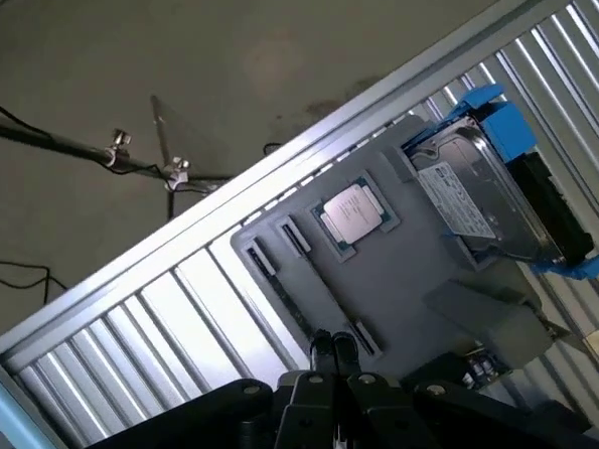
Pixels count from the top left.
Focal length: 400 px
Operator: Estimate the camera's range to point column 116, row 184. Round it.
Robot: Depth: 123 cm.
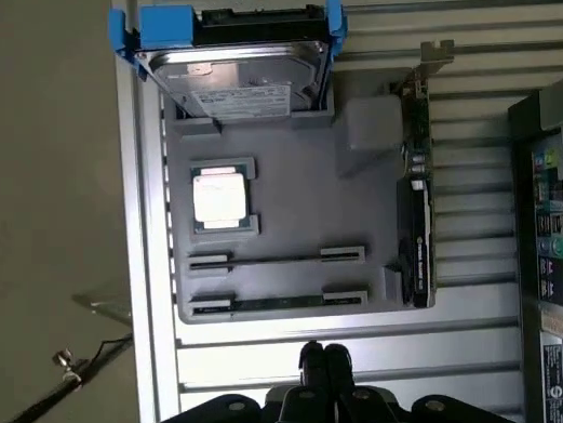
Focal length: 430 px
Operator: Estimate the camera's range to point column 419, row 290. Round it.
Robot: Depth: 29 cm.
